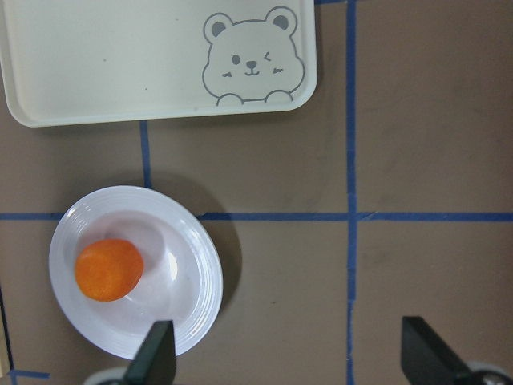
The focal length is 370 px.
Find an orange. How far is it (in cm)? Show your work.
Position in the image: (109, 266)
Edge pixels: (95, 242), (122, 296)
Apparent size = √((122 − 95)² + (296 − 242)²) = 60 px
Real size ≈ 7.2 cm
Depth = focal length × real size ÷ apparent size = 370 × 7.2 ÷ 60 = 44.4 cm
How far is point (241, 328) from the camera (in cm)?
47.5
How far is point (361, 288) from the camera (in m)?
0.442
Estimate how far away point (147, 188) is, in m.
0.435
